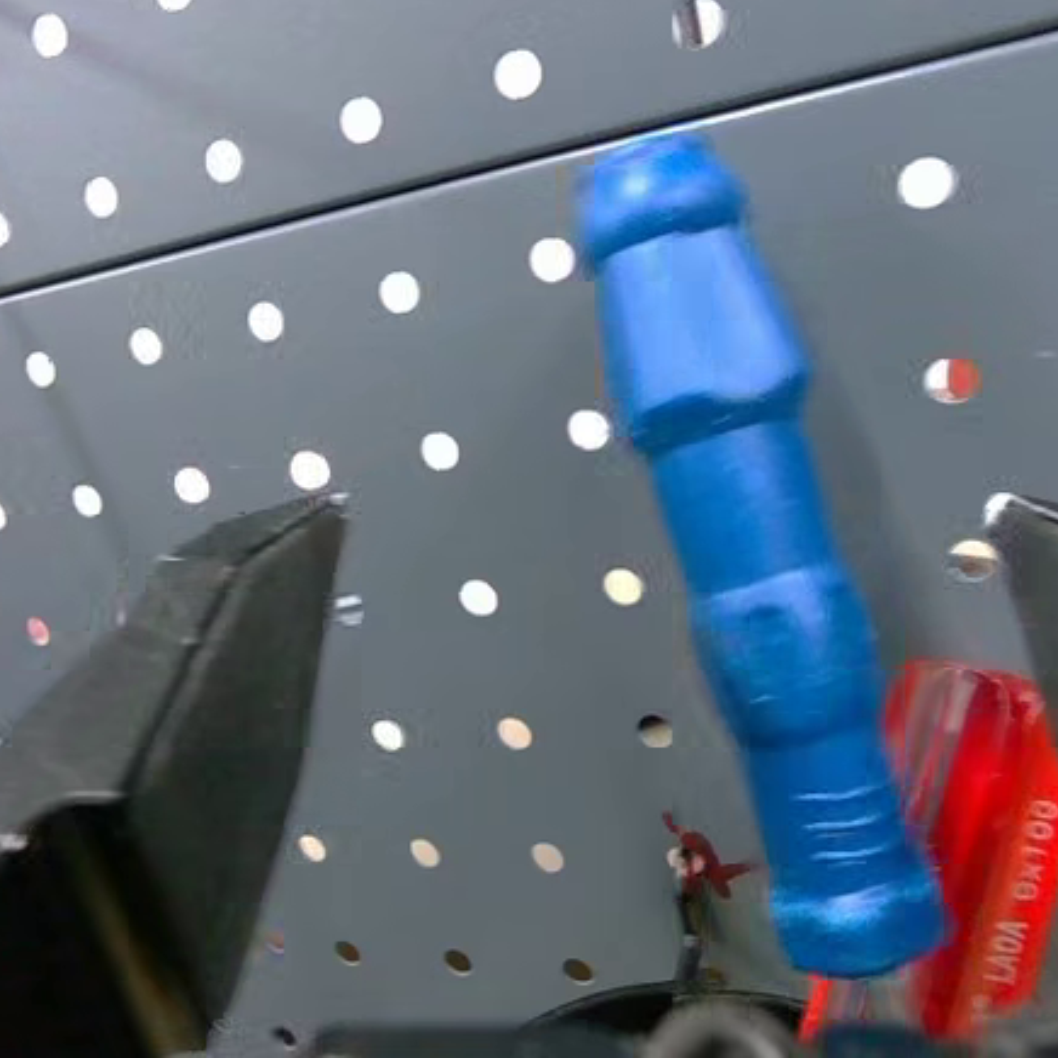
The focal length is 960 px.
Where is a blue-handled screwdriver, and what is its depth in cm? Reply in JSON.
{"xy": [753, 549], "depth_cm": 10.9}
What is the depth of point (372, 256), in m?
0.159
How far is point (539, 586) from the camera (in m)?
0.164
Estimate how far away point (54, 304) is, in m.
0.182
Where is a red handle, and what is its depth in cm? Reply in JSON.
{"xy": [971, 843], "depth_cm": 12.1}
